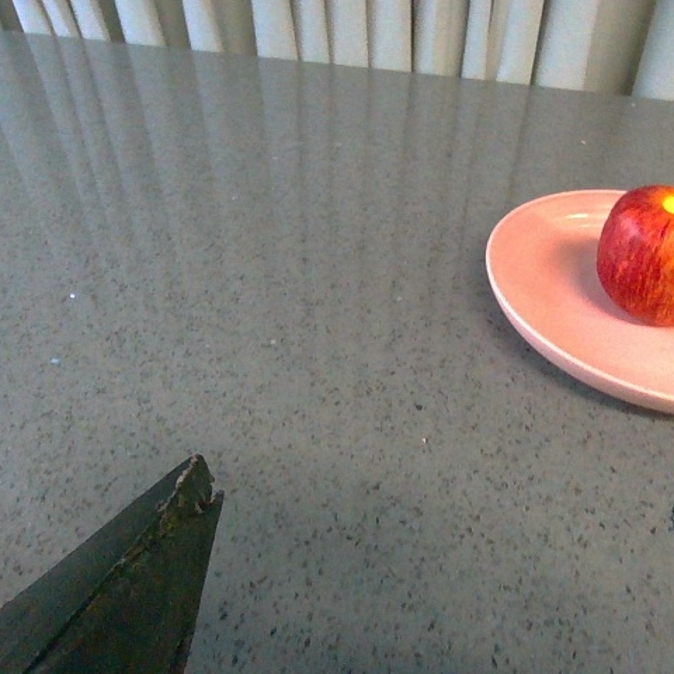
Relative to my fingertips, how far to the side is the apple in cm? About 12.9 centimeters right.
depth from camera for the apple
(Unit: cm) Approximately 26.9 centimeters.
